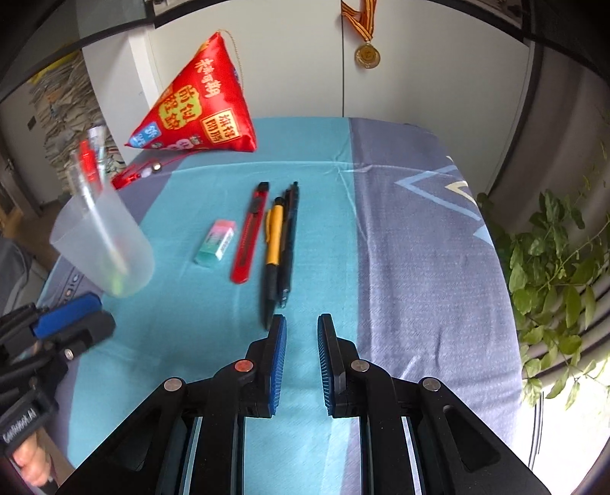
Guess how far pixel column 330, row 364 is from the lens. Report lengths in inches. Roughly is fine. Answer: Approximately 3 inches.
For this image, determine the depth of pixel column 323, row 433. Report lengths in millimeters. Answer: Close to 113 millimeters.
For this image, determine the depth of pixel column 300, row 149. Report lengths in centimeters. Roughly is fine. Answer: Pixel column 300, row 149 sits about 29 centimeters away.
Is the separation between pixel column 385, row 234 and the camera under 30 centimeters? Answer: Yep.
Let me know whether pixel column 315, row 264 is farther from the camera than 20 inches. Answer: Nope.
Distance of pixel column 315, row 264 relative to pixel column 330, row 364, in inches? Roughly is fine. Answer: Approximately 5 inches.
